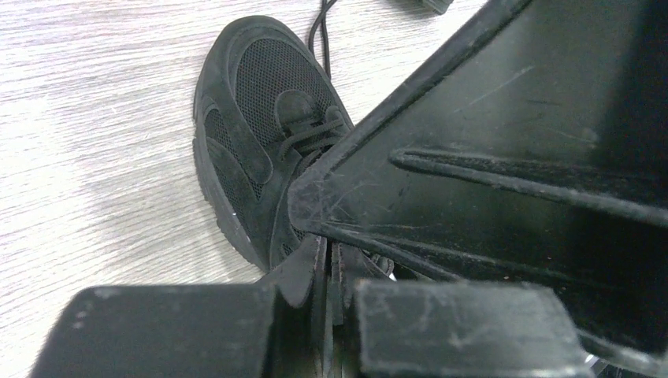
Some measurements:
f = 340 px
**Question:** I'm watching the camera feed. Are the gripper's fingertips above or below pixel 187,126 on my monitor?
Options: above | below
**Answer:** below

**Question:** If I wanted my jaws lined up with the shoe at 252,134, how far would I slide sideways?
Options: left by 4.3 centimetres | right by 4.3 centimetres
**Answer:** left by 4.3 centimetres

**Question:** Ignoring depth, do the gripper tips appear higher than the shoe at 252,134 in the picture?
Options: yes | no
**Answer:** no

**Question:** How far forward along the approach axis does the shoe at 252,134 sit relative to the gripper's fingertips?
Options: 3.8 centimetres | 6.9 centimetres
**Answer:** 6.9 centimetres

